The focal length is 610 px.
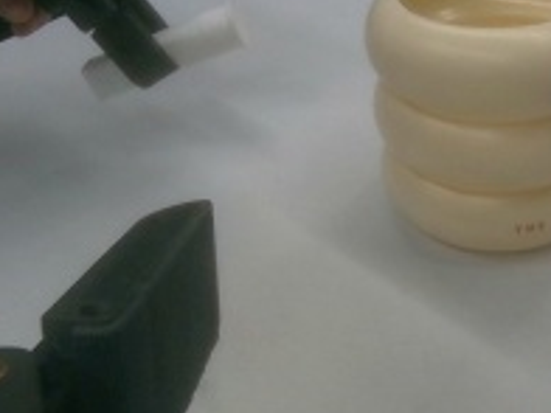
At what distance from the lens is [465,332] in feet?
0.74

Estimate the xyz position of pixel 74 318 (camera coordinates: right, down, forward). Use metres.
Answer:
(-0.021, 0.012, 0.070)

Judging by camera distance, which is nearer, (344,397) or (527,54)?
(527,54)

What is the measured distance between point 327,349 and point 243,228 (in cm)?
8.4

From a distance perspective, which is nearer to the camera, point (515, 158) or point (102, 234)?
point (515, 158)

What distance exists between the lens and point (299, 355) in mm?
236

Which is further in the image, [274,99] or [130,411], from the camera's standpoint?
[274,99]

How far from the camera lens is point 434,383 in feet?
0.70

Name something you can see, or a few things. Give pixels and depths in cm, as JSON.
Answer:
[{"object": "cream ringed cup", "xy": [504, 91], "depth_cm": 19.3}]

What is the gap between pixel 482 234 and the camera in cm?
23.8

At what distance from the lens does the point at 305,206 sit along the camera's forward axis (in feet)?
0.99

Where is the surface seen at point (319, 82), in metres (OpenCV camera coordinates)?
(0.029, -0.079, 0.387)

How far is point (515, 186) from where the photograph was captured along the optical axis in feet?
0.71

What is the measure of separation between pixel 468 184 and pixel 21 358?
7.35 inches

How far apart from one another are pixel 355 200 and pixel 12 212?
184 millimetres

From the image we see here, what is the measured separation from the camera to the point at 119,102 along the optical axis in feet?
1.37

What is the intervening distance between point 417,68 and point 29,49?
15.76 inches

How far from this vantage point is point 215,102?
39.3 cm
